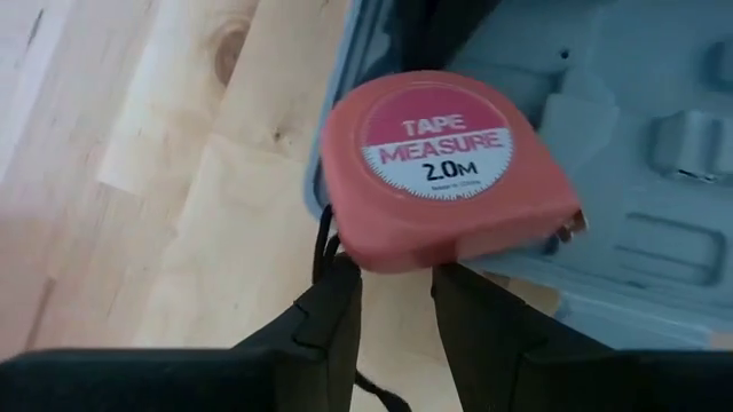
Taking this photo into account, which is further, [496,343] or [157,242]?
[157,242]

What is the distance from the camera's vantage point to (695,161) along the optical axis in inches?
4.54

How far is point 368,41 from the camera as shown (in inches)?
4.61

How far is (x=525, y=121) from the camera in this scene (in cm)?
9.5

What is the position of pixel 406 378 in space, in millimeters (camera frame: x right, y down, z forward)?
(13, 63, 137)

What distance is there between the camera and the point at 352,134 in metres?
0.093

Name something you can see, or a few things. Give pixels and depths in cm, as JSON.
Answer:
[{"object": "open case", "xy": [641, 172], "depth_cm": 12.1}, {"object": "tape measure", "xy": [447, 172], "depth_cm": 8.7}]

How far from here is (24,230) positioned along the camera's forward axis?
6.41 inches

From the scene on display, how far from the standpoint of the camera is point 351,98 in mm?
99

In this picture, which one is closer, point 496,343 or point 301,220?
point 496,343

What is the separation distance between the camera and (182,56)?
0.158 m

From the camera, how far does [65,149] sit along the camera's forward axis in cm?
16.3

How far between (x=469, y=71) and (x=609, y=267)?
0.081 m

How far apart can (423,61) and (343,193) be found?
2.20 inches

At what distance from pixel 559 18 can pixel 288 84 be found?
0.103 m

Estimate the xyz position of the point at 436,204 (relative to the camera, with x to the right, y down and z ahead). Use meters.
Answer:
(0.015, -0.001, 0.083)

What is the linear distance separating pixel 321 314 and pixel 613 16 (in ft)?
0.457

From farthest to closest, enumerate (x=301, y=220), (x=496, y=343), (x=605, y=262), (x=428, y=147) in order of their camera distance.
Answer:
(x=301, y=220)
(x=605, y=262)
(x=428, y=147)
(x=496, y=343)
